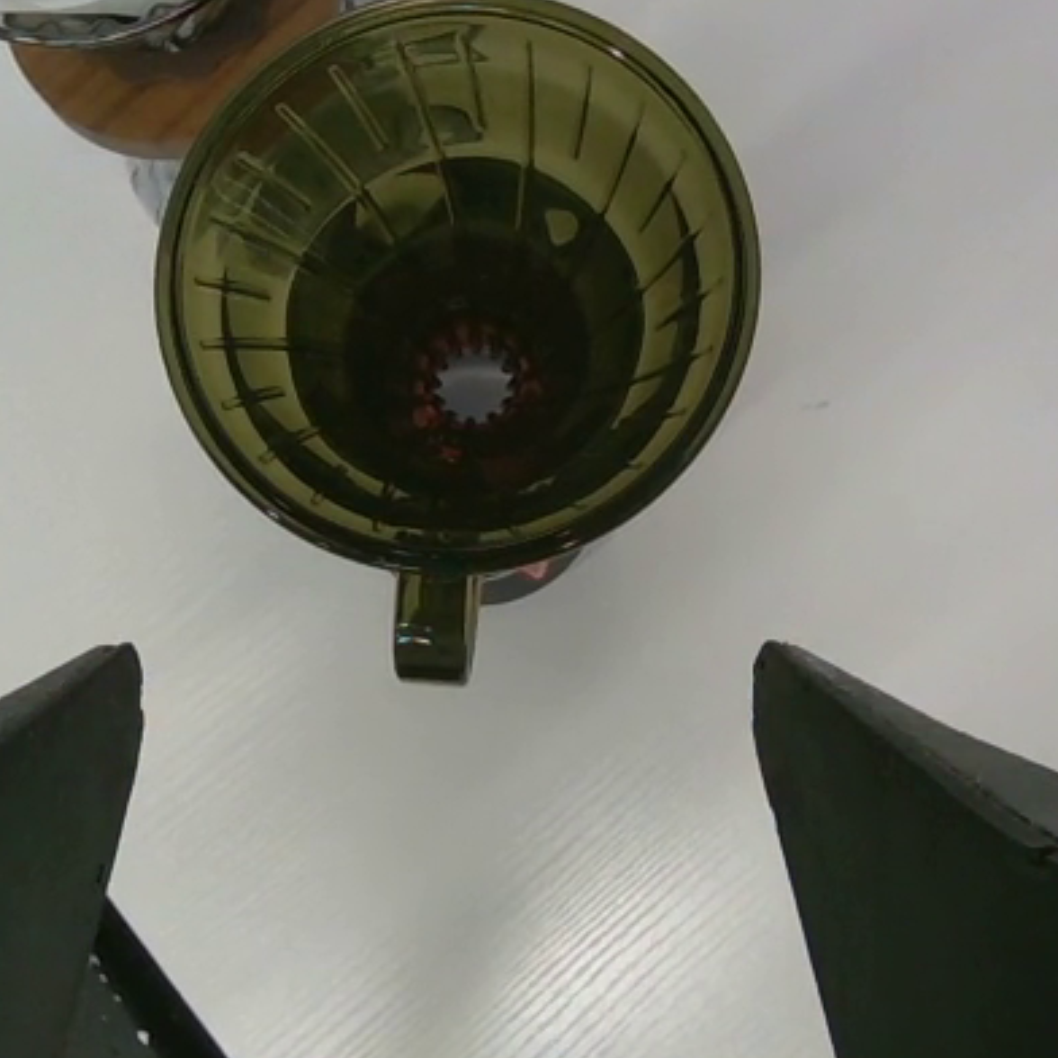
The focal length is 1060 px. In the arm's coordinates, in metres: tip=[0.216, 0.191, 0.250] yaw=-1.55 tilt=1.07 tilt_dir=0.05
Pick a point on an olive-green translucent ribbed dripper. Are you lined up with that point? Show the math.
Olive-green translucent ribbed dripper: at (460, 241)
Going straight down, the gripper lands at: (459, 679)
Offset right in the image ≈ -0.001 m
Offset up in the image ≈ 0.102 m
Image right, in the arm's axes = (cos(yaw), sin(yaw)) = (cos(-1.55), sin(-1.55)) = (0.021, -1.000)
Image up, in the arm's axes = (-sin(yaw), cos(yaw)) = (1.000, 0.021)
Move = offset right × image right + offset up × image up = -0.001 × (0.021, -1.000) + 0.102 × (1.000, 0.021) = (0.102, 0.003) m
Goal = tip + move = (0.216, 0.191) + (0.102, 0.003) = (0.318, 0.194) m
Distance to move = √(0.102² + 0.003²) = 0.102 m
Lined up (within 0.02 m)? 0.102 ≥ 0.02, so no
